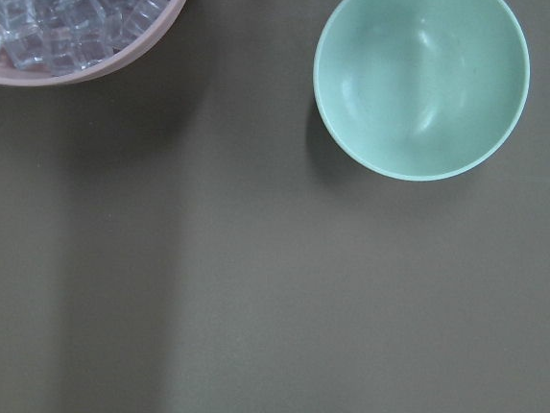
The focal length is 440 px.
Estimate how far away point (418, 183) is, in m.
0.338
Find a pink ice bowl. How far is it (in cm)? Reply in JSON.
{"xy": [61, 10], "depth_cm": 28.0}
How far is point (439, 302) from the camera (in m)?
0.341
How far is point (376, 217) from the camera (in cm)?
33.9
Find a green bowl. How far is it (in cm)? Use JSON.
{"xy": [420, 67], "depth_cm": 32.8}
